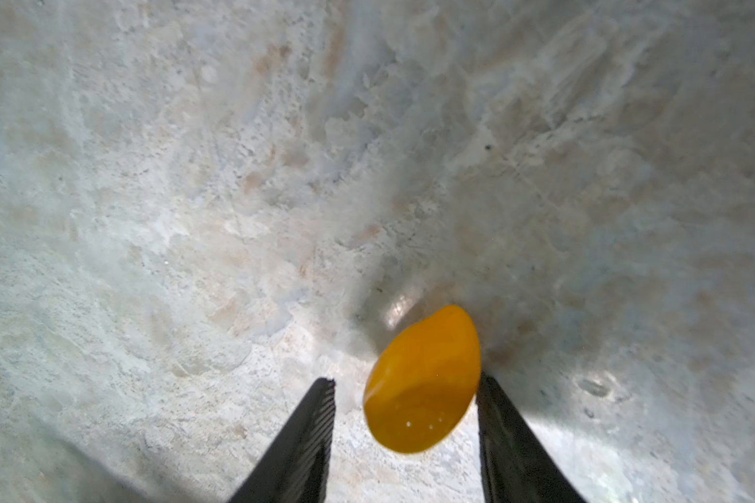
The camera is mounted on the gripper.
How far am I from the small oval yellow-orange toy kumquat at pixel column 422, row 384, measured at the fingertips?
0.7 inches.

